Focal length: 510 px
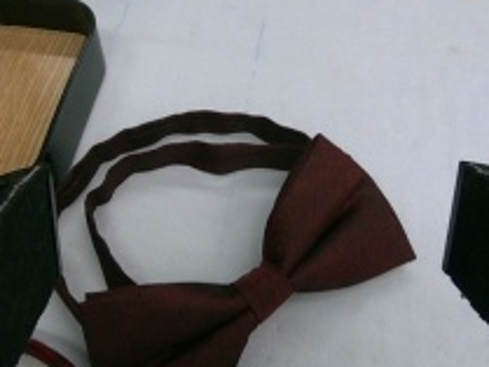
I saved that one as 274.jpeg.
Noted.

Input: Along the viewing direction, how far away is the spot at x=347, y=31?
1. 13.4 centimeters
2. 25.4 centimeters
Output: 2
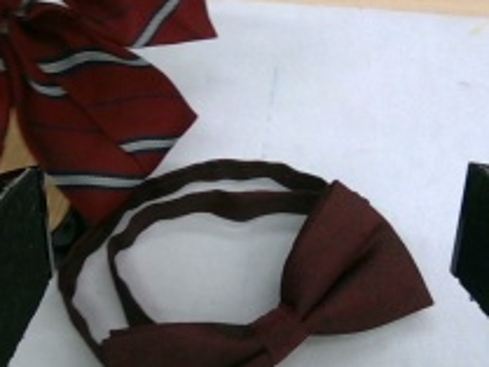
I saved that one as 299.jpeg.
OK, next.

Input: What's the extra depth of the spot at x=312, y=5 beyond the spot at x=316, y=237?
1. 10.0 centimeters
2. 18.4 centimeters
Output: 1
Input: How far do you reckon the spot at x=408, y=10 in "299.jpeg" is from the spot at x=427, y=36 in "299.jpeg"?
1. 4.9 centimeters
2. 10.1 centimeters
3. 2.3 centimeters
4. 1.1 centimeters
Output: 1
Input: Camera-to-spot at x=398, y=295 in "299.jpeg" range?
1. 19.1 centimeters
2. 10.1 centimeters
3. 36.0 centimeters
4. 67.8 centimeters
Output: 1
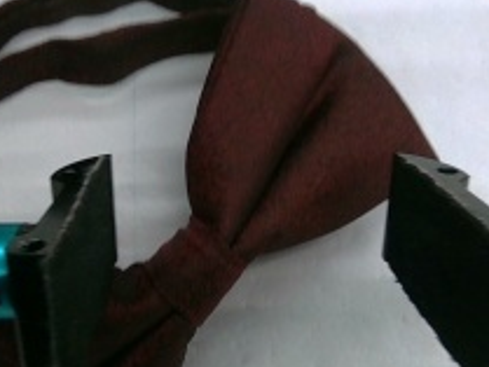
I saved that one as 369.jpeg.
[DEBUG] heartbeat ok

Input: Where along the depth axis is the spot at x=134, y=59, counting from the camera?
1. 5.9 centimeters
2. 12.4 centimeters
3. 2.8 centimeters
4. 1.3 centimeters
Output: 2
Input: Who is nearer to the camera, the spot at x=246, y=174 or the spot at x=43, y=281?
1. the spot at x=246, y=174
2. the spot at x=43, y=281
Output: 2
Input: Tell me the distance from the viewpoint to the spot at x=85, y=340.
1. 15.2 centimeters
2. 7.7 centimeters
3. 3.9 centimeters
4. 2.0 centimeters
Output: 2
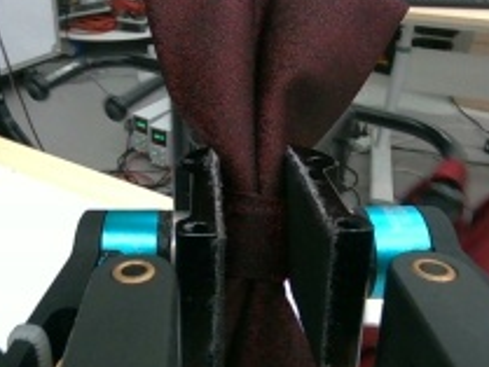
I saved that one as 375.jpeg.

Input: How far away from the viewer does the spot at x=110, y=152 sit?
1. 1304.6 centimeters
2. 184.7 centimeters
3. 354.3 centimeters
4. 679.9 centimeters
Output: 2
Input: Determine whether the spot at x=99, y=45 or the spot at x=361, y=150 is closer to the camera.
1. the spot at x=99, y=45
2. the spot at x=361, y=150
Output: 2
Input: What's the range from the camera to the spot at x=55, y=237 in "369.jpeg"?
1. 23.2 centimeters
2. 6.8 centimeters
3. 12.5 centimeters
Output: 2
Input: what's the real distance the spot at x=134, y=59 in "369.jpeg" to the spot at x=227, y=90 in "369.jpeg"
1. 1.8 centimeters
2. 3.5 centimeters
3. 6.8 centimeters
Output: 2
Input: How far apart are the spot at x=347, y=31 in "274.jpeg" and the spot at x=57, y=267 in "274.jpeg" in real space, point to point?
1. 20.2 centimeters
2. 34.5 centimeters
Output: 1
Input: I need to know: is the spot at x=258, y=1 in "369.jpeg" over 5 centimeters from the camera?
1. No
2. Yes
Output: 2
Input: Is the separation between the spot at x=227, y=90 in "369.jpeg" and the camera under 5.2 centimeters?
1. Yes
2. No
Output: 2
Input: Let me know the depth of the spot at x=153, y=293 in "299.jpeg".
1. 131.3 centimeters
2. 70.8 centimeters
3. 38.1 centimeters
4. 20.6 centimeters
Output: 4
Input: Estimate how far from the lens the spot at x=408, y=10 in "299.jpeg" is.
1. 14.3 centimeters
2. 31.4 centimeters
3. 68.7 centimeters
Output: 2
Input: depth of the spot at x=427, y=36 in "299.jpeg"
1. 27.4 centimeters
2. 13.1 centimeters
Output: 1
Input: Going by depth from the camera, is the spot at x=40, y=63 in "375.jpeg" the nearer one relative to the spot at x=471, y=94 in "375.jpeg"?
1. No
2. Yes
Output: 1
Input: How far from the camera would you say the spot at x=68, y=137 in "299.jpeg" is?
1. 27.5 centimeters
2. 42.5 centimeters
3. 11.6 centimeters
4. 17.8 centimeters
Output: 4
